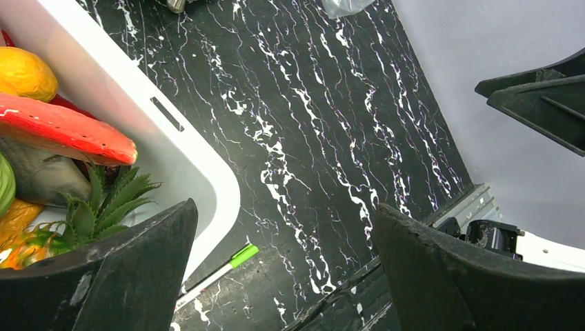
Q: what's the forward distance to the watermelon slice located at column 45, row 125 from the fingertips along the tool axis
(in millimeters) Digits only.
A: 99
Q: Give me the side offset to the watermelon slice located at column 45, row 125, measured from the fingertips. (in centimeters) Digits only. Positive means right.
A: -19.7
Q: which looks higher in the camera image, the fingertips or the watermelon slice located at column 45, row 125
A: the watermelon slice located at column 45, row 125
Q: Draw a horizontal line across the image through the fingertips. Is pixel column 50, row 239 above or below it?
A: below
